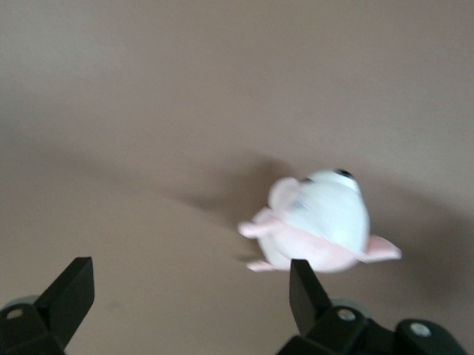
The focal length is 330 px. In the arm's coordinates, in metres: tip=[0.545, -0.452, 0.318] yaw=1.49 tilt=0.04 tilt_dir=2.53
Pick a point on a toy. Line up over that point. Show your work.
Toy: pixel (314, 221)
Going straight down, the gripper lands at: (201, 184)
Offset right in the image ≈ 0.112 m
Offset up in the image ≈ -0.016 m
Image right, in the arm's axes = (cos(yaw), sin(yaw)) = (cos(1.49), sin(1.49)) = (0.081, 0.997)
Image up, in the arm's axes = (-sin(yaw), cos(yaw)) = (-0.997, 0.081)
Move = offset right * image right + offset up * image up = 0.112 * (0.081, 0.997) + (-0.016) * (-0.997, 0.081) = (0.025, 0.110) m
Target = tip + move = (0.545, -0.452) + (0.025, 0.110) = (0.570, -0.342) m
Distance to move = sqrt(0.025^2 + 0.110^2) = 0.113 m
Lined up already (within 0.02 m)? 0.113 >= 0.02, so no
